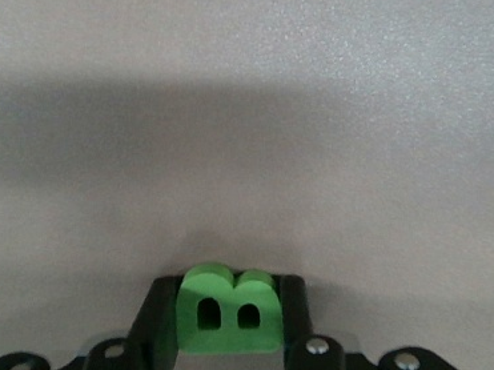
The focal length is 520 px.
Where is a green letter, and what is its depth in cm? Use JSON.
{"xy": [228, 309], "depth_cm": 14.5}
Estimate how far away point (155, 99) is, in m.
0.152
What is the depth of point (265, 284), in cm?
14.6
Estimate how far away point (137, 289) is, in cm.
15.6
